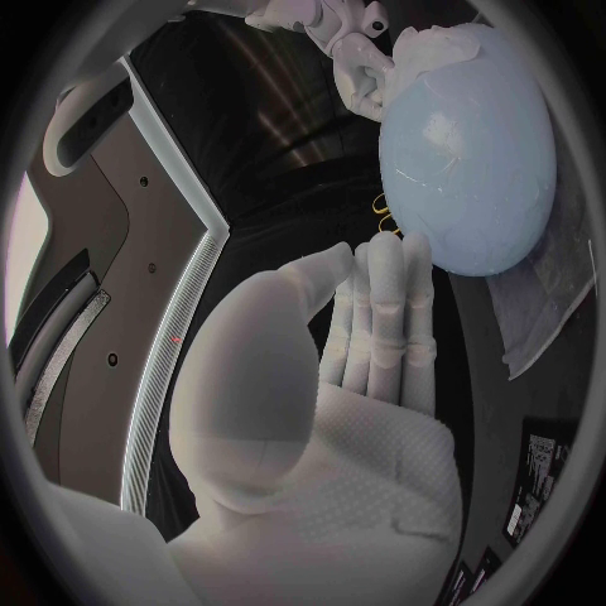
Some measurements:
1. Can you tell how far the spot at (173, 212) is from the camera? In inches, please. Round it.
approximately 38 in
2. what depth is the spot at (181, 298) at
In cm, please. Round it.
approximately 103 cm
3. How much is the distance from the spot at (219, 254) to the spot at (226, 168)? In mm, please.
approximately 567 mm
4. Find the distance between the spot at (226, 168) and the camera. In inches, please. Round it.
approximately 41 in
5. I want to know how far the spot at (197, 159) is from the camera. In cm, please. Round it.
approximately 100 cm
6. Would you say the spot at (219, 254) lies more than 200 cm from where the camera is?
no
